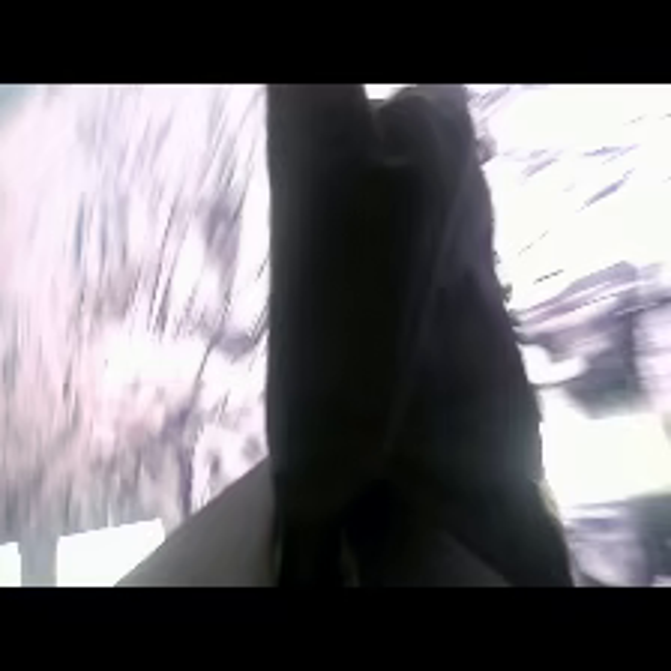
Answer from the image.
Is the spot at [199, 175] nearer the camera than the spot at [576, 124] is? Return a boolean.
=> False
Camera distance of the spot at [88, 558]?
=> Estimated at 30 inches.
Find the distance between the spot at [522, 118] and the camera.
=> Looks like 15 inches.
How far is the spot at [208, 232] from me, looking through this camera?
=> The camera is 22 inches from the spot at [208, 232].
